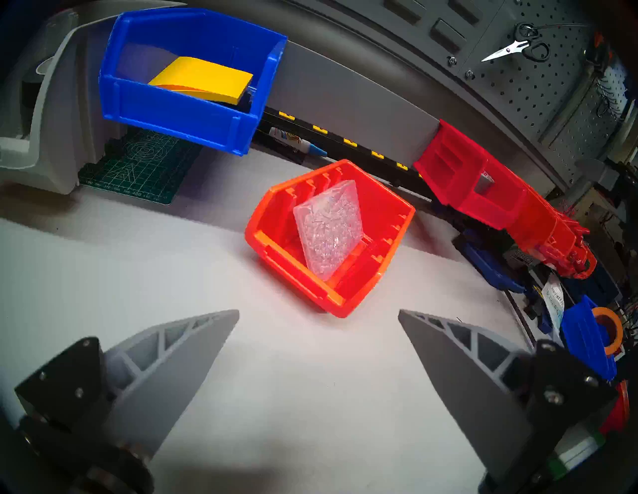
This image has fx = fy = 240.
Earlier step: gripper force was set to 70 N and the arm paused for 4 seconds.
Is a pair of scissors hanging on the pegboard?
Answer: Yes, a pair of scissors hangs there.
Determine the physical width of the orange-red ribbed bin near 282,236. (Unit: cm) Round it. Just the number.
Answer: 10
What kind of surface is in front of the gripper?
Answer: It is a plain white tabletop, like that of a workbench.
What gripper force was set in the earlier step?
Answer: 70 N
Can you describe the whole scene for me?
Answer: Two grey gripper fingers reach over a white work surface towards an open plastic bin holding a clear bag. Other blue and red bins stand further back, along with a green cutting mat. Tools hang on a grey pegboard behind them.
